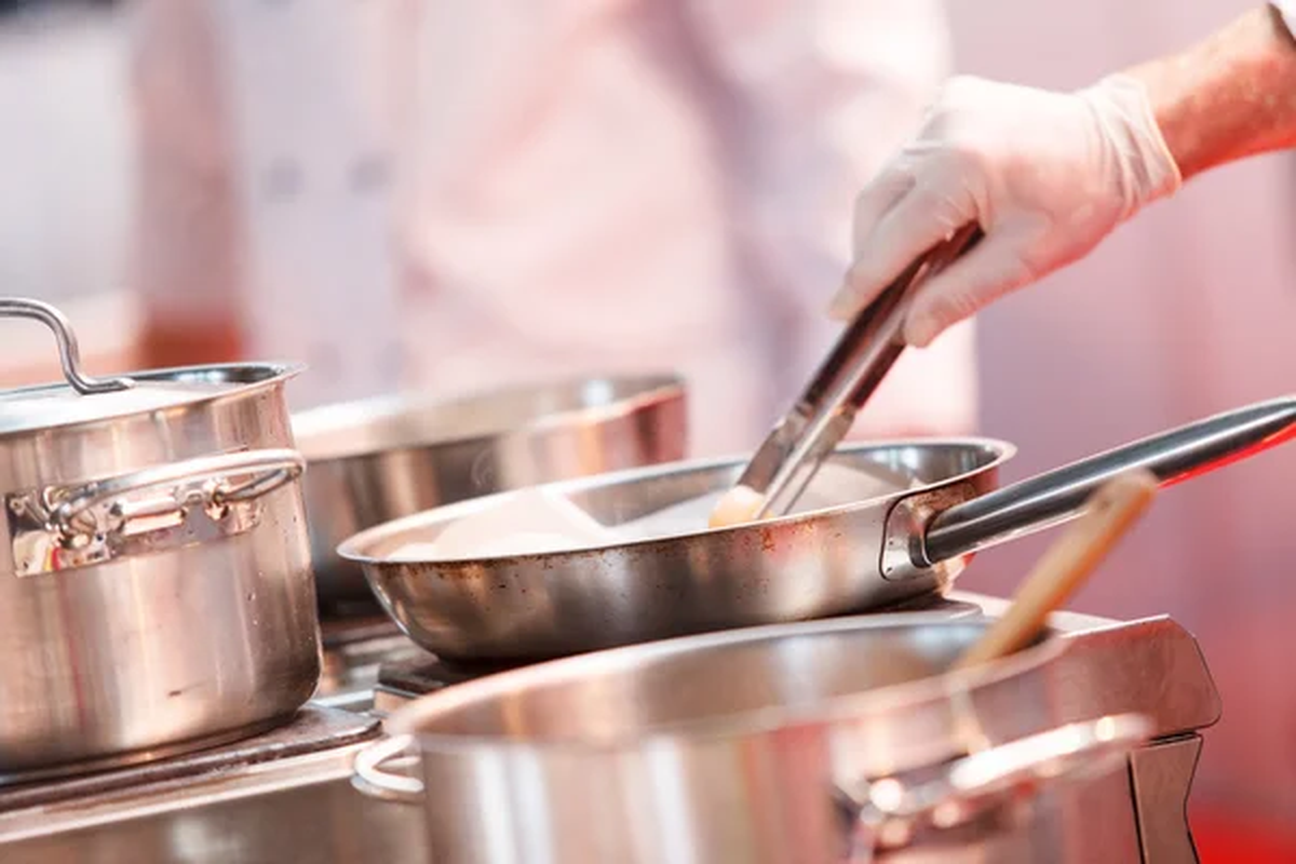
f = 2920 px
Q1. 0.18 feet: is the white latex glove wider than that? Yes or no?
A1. Yes

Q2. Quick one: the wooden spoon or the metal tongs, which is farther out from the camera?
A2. Depth comparison of the metal tongs and the wooden spoon: the farther is the metal tongs.

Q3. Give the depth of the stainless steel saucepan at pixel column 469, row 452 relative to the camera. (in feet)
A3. The stainless steel saucepan at pixel column 469, row 452 has a depth from the camera of 4.6 feet.

